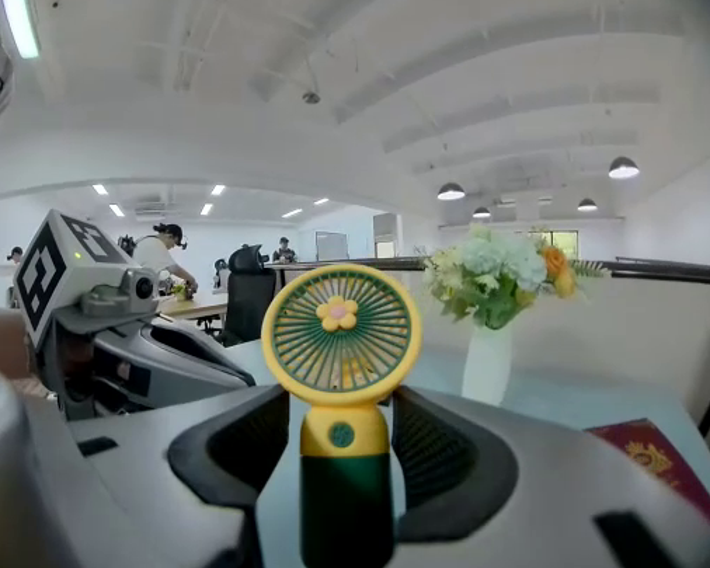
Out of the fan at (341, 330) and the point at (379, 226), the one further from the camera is the point at (379, 226).
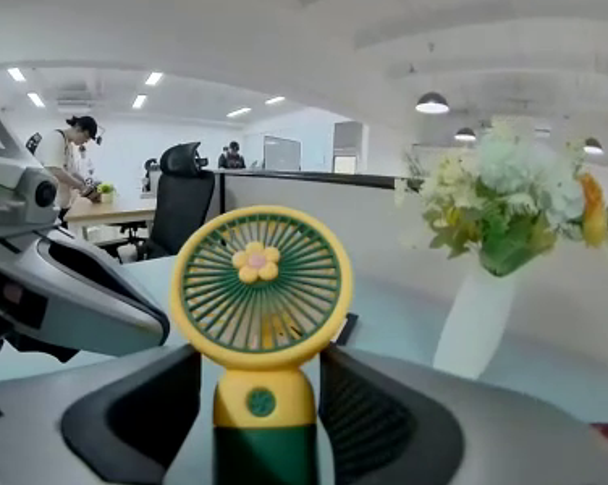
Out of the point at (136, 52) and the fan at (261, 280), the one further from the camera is the point at (136, 52).
